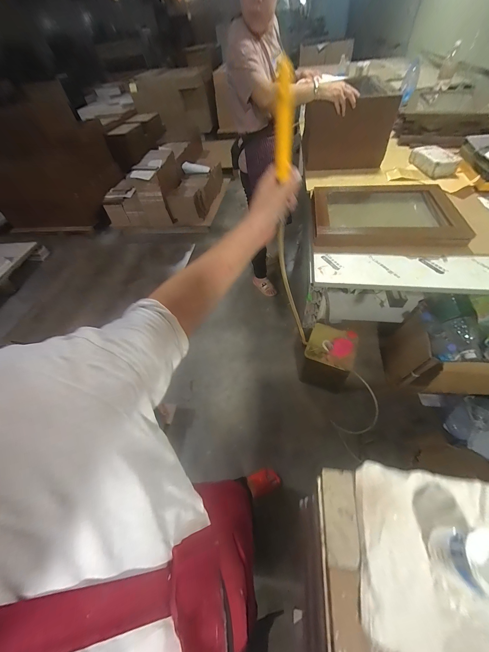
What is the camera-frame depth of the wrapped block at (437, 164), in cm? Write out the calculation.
Edges: (408, 159), (460, 159)
Actual size across the line of sight ≈ 23.1 cm
Apparent size = 460 - 408 = 52 px
Focal length ≈ 240 px
Distance = focal length * actual size / apparent size = 240 * 23.1 / 52 = 106.6 cm
